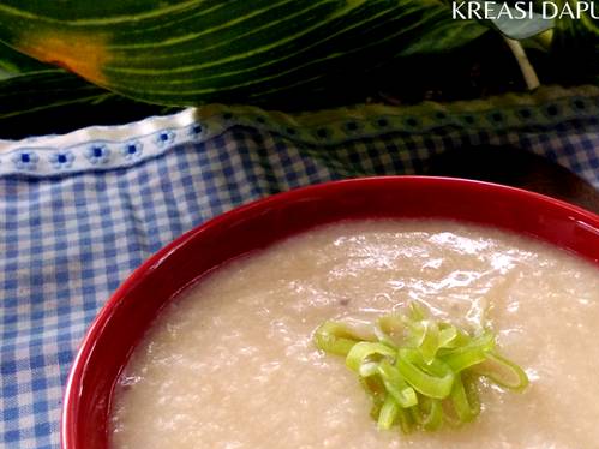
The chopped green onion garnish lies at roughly 0.27 meters from the camera.
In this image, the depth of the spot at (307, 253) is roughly 0.30 meters.
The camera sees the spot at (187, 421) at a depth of 0.26 meters.
